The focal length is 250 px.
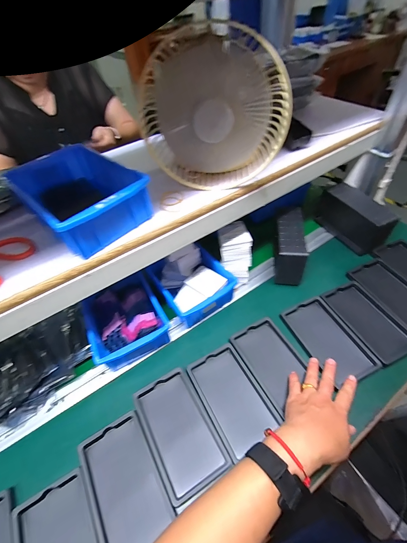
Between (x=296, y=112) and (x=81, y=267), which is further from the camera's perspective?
(x=296, y=112)

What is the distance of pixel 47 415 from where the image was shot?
1.406 feet

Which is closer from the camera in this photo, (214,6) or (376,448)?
(214,6)

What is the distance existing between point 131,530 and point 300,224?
22.26 inches

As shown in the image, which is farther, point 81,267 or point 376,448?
point 376,448

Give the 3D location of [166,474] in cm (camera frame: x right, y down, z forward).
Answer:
(-5.1, 28.1, 35.1)

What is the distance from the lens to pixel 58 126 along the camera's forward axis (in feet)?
2.571

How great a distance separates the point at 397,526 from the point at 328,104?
3.312 ft

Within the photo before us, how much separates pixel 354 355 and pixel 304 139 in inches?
15.82

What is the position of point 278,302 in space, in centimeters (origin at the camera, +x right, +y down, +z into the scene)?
(17.0, 6.9, 57.5)

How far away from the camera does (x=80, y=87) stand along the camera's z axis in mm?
789

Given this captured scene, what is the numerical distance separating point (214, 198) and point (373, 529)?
2.975 ft

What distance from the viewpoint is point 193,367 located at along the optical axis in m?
0.445

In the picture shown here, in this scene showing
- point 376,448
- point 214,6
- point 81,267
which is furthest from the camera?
point 376,448

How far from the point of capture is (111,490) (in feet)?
1.156

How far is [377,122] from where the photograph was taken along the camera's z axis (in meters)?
0.521

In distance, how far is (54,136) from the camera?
2.581 ft

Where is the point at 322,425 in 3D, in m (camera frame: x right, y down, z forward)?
(0.153, 0.197, 0.325)

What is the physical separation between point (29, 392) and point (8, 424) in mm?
51

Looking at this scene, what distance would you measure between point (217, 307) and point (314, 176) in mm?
341

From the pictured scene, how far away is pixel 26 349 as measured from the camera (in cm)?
45.7

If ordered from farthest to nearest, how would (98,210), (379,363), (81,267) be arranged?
1. (379,363)
2. (81,267)
3. (98,210)

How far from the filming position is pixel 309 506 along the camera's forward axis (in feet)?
1.401
